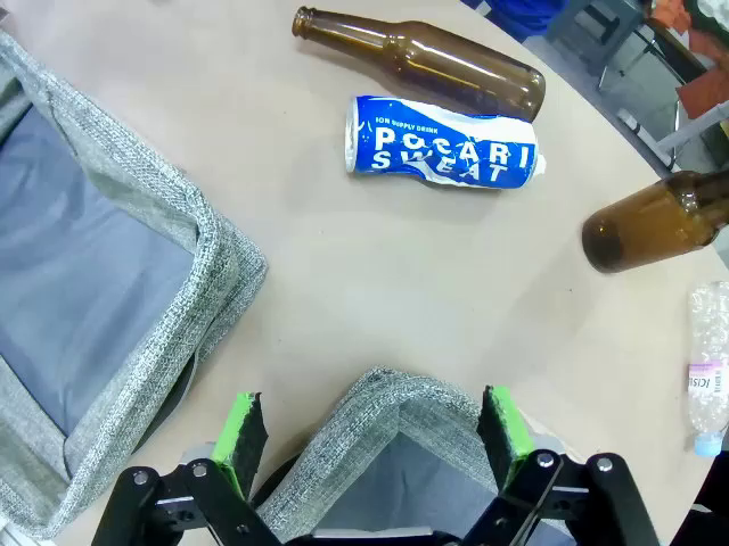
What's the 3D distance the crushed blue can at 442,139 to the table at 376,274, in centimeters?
Estimated: 9.9cm.
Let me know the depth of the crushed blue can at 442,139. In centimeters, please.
24.9cm, roughly.
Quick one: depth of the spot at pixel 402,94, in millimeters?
300mm, roughly.
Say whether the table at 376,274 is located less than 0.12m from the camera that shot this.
no
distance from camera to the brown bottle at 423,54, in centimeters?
About 26.0cm from the camera.
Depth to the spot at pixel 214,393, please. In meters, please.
The depth is 0.245m.
